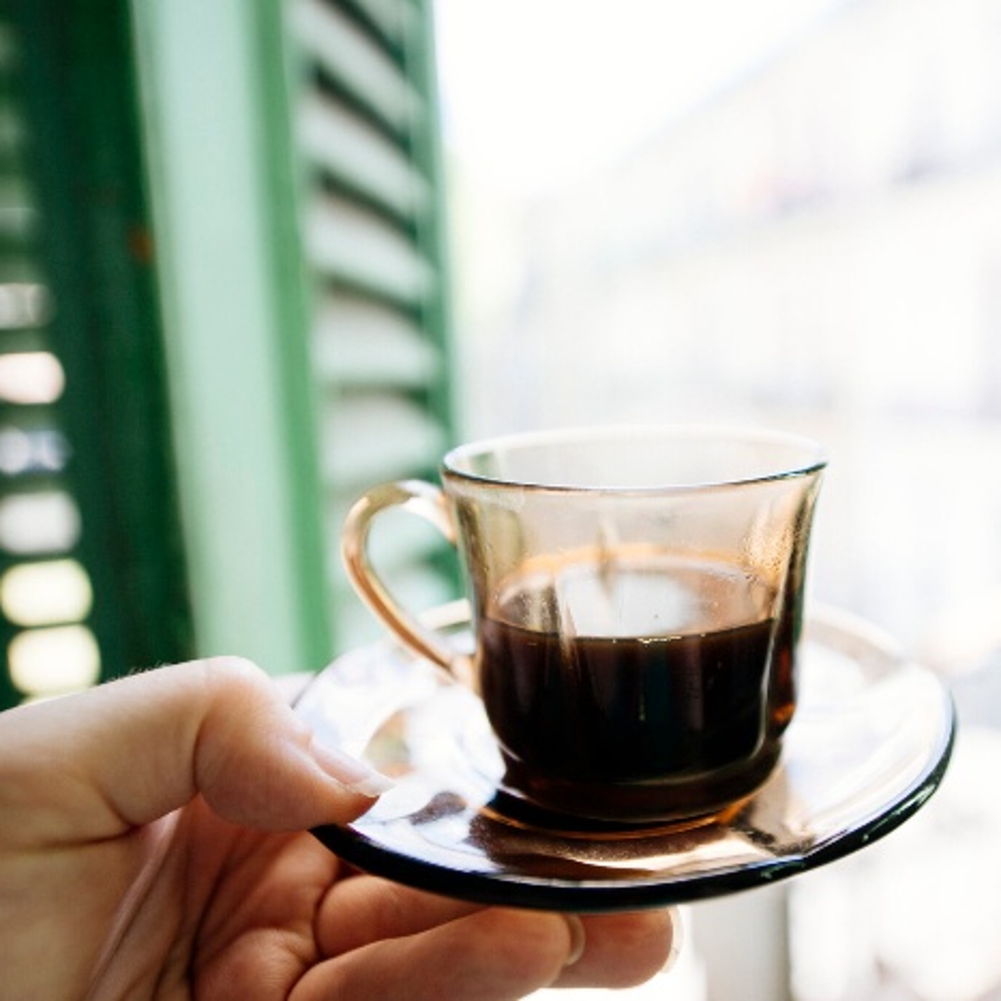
distance from camera to the glass coffee cup at (x=622, y=607) (centimeters)? Roughly is fine. Number only. 18
Tell me the distance from the viewpoint to the coffee cup handle. I need it in centimeters. Roughly is fine. Number only. 20
What is the distance between the coffee cup handle at (x=376, y=586) and the surface at (x=63, y=223), measured point to point (centimeters)? Roughly is fine. Number only. 12
How far is the glass coffee cup at (x=622, y=607) away from the surface at (x=581, y=774) (centimeters)? Roughly is fine. Number only. 3
